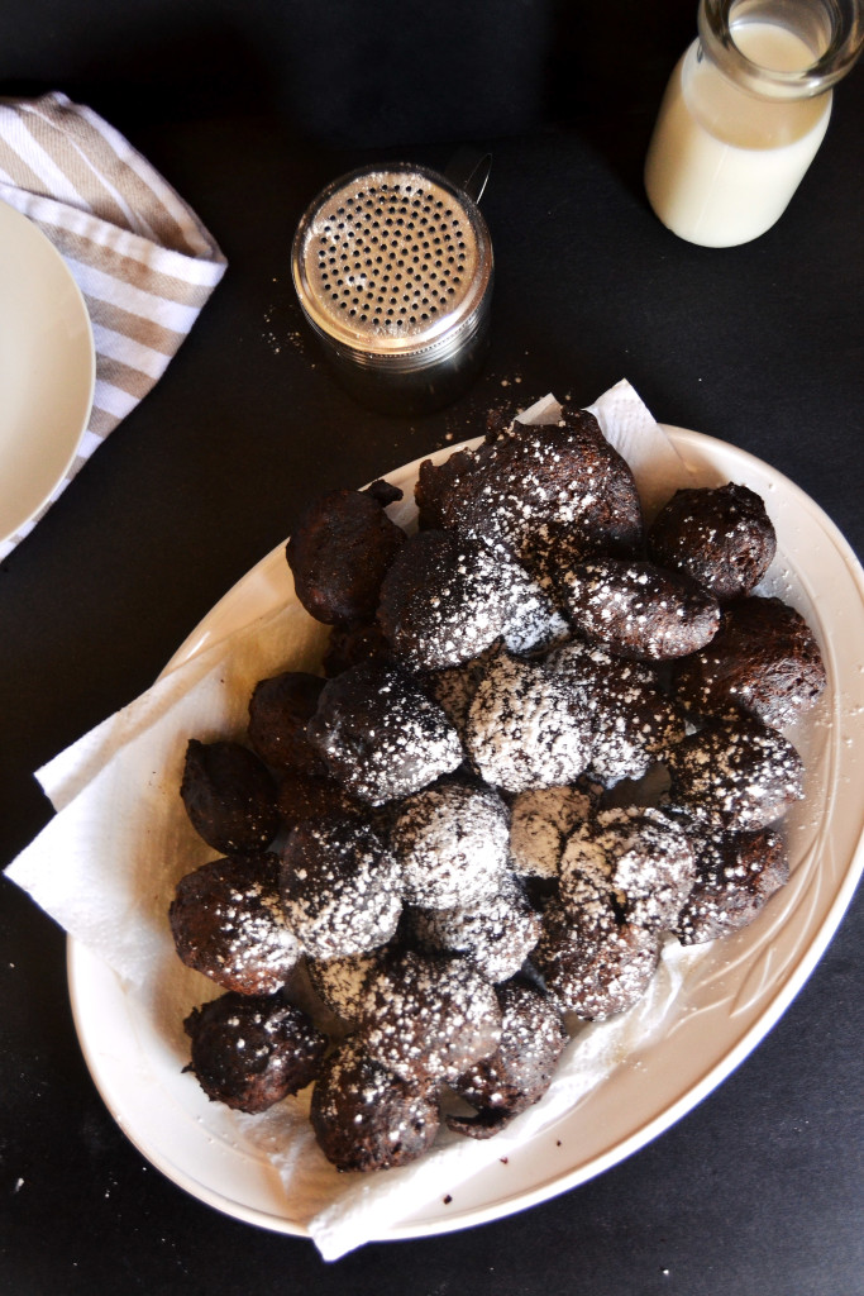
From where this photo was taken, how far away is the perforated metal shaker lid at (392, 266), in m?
0.462 meters, roughly.
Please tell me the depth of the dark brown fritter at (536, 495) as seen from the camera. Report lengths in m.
It's about 0.442 meters away.
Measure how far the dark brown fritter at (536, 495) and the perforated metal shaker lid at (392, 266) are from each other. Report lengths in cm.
Looks like 9.4 centimeters.
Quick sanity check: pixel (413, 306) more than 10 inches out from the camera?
yep
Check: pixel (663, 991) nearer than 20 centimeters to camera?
nope
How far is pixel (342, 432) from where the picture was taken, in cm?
It's 53.2 centimeters away.
